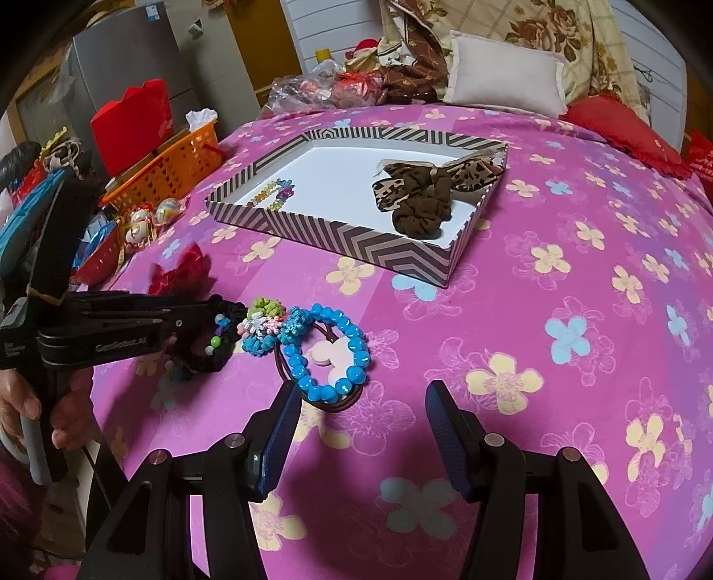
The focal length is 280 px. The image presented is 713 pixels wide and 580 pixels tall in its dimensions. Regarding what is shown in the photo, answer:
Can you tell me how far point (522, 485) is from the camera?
0.05 m

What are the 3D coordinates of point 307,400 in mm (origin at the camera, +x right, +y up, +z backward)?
(-30, -49, -155)

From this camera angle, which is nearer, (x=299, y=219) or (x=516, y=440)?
(x=516, y=440)

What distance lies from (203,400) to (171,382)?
46mm

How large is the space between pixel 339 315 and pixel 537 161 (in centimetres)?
36.0

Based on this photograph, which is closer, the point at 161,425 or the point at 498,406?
the point at 498,406

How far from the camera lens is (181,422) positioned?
0.531 ft

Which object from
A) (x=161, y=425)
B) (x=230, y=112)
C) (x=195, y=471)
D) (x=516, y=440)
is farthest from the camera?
(x=230, y=112)

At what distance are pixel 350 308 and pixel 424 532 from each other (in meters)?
0.15

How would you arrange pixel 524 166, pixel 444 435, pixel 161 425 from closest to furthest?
pixel 444 435
pixel 161 425
pixel 524 166

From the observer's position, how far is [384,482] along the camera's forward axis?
12.1 centimetres

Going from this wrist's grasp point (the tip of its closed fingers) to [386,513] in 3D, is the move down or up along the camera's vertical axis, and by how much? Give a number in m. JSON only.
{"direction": "down", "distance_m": 0.061}

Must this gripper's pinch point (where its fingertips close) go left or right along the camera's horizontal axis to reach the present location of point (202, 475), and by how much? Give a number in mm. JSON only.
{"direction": "left", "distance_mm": 44}

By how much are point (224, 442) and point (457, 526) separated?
0.11 metres

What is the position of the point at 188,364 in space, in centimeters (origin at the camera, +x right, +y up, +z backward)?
(-13.2, -3.7, -18.1)

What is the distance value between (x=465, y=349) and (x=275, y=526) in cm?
15.1

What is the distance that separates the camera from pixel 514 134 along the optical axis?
0.35 metres

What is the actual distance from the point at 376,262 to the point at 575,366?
0.526 feet

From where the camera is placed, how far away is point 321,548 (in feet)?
0.34

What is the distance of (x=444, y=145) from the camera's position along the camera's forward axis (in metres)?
0.29

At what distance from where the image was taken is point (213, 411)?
0.536ft

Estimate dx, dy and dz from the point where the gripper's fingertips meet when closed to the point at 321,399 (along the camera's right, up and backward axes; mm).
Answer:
(-22, -10, -21)

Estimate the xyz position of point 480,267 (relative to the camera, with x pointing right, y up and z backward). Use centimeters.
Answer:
(9.1, 3.7, -19.0)

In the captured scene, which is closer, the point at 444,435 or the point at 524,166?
the point at 444,435

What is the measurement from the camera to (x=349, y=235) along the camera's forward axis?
0.641 ft

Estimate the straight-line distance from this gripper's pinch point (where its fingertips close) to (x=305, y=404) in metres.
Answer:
0.04

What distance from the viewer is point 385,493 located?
118mm
